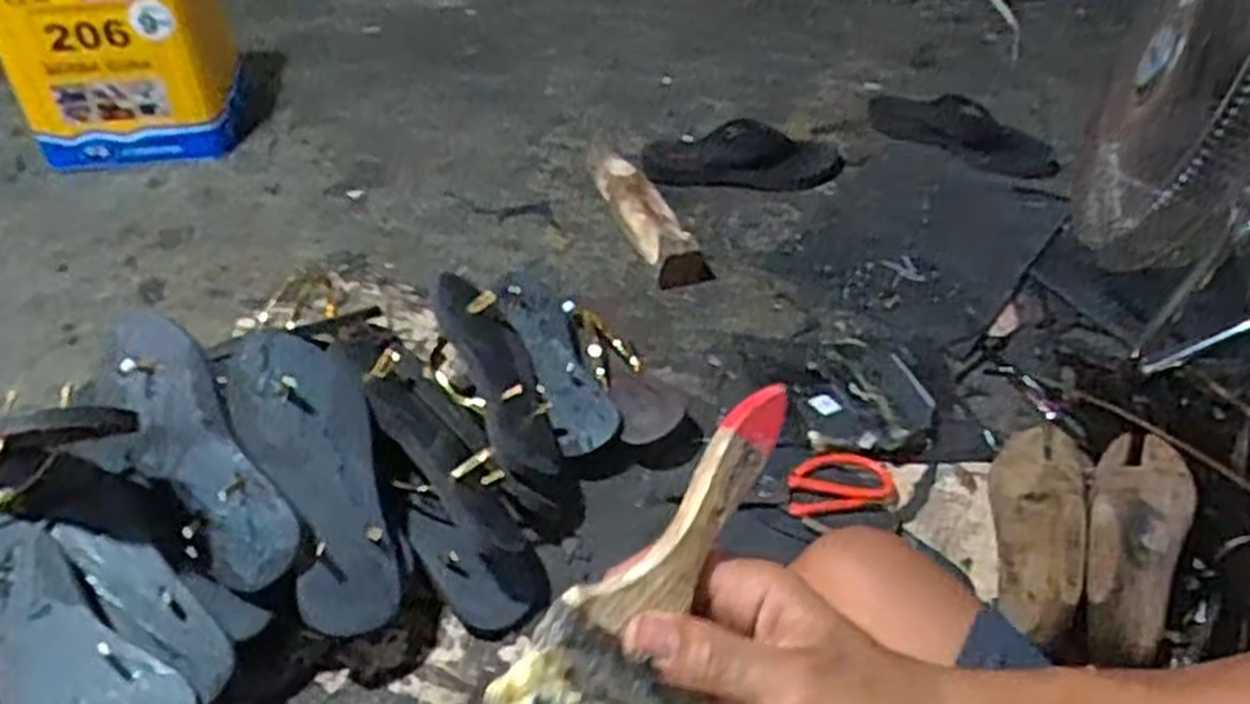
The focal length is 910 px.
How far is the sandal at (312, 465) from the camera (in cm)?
69.1
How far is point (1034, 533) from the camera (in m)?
0.741
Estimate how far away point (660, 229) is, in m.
1.116
